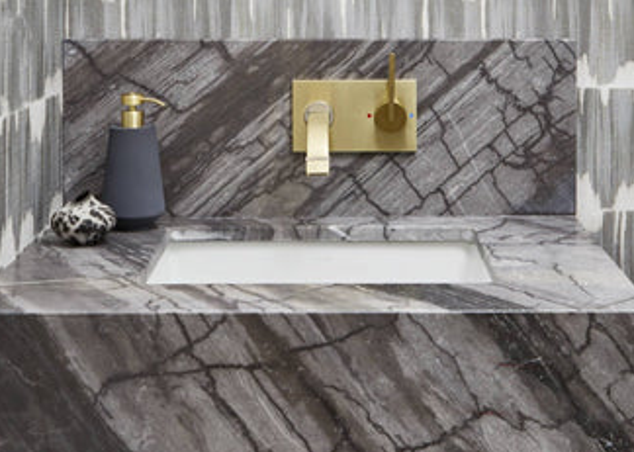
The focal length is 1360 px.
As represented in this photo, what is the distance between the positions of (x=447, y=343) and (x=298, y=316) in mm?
159

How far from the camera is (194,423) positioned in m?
1.44

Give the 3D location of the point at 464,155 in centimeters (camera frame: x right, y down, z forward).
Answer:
(22, -11, 202)

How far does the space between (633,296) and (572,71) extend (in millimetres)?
619

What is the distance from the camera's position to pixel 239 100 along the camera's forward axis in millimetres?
2027

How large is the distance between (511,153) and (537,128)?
0.18 feet

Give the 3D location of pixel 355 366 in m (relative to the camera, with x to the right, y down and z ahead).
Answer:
(0.04, 0.15, 1.43)

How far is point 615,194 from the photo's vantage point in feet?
6.68

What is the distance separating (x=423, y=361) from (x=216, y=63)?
0.76 m

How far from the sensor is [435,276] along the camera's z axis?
6.16ft

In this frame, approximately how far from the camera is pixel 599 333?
4.66 ft

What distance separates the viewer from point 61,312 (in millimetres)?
1434

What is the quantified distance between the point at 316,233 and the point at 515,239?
11.2 inches

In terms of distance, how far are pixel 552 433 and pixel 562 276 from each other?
0.71 ft

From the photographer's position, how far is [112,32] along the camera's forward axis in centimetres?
204

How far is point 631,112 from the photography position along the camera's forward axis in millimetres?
2021

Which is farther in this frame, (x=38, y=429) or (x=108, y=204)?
(x=108, y=204)

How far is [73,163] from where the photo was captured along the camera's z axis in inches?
80.3

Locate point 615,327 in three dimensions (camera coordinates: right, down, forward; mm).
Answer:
(313, 107, 1418)

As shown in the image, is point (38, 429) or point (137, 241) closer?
point (38, 429)
